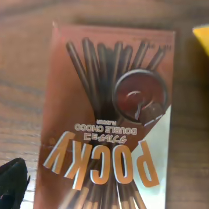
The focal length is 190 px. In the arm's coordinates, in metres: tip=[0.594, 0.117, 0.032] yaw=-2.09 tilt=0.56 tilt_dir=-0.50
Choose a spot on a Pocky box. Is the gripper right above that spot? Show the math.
Pocky box: at (112, 117)
Where the gripper would land: (115, 168)
Error right in the image ≈ -0.002 m
Error up in the image ≈ 0.029 m
Image right, in the arm's axes = (cos(yaw), sin(yaw)) = (cos(-2.09), sin(-2.09)) = (-0.496, -0.868)
Image up, in the arm's axes = (-sin(yaw), cos(yaw)) = (0.868, -0.496)
Move = error right × image right + error up × image up = -0.002 × (-0.496, -0.868) + 0.029 × (0.868, -0.496) = (0.026, -0.013) m
New position = tip + move = (0.594, 0.117) + (0.026, -0.013) = (0.620, 0.104) m
Length of the move = √(0.026² + (-0.013)²) = 0.029 m
Lined up (within 0.02 m)? 0.029 ≥ 0.02, so no
